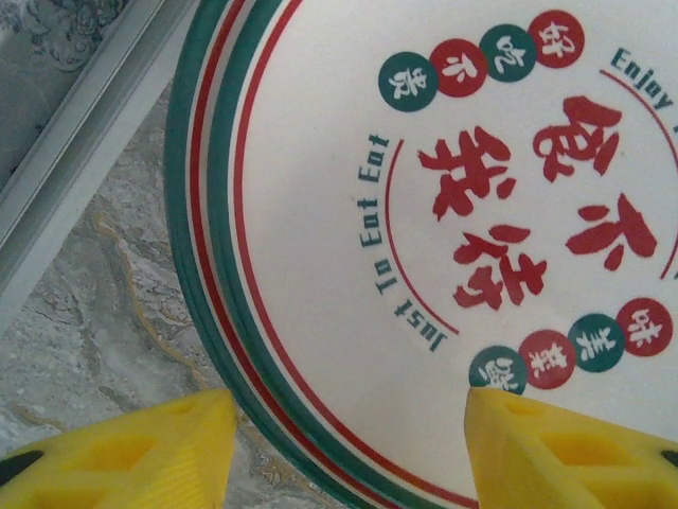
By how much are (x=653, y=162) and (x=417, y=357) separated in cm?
8.7

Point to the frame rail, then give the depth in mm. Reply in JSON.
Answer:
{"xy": [74, 148], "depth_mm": 166}

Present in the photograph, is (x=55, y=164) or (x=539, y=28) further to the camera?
(x=55, y=164)

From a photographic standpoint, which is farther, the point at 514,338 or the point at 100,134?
the point at 100,134

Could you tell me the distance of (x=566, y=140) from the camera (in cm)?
11.6

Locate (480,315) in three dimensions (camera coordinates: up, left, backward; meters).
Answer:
(-0.017, -0.038, -0.115)

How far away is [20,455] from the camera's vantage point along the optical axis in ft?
0.21

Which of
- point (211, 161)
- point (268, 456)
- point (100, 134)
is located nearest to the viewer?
point (211, 161)

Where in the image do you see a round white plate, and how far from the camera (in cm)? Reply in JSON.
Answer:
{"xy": [350, 212], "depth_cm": 11.0}

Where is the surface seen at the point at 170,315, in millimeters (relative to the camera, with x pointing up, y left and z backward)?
(-19, 55, -131)

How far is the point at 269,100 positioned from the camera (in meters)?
0.10

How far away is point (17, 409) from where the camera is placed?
0.425 ft

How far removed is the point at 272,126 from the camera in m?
0.10

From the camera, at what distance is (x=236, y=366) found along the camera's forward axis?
0.10m

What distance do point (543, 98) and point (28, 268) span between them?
165 mm

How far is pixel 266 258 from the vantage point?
0.10m

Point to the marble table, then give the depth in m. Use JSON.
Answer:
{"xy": [85, 350], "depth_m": 0.130}

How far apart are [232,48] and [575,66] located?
3.69 inches

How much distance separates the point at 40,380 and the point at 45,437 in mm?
18

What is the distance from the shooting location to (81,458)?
6.4 centimetres
